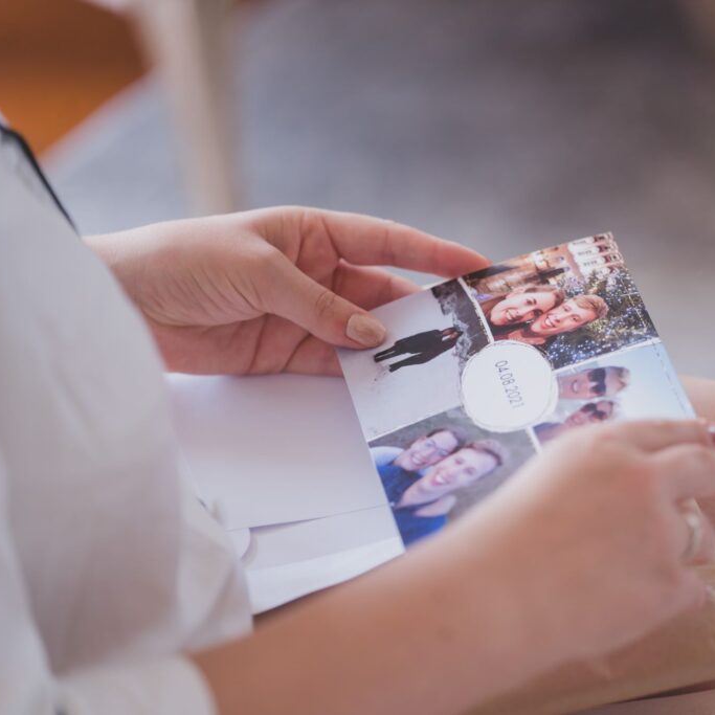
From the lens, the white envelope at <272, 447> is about 72.7 cm away.
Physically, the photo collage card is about 13.5 cm in length.
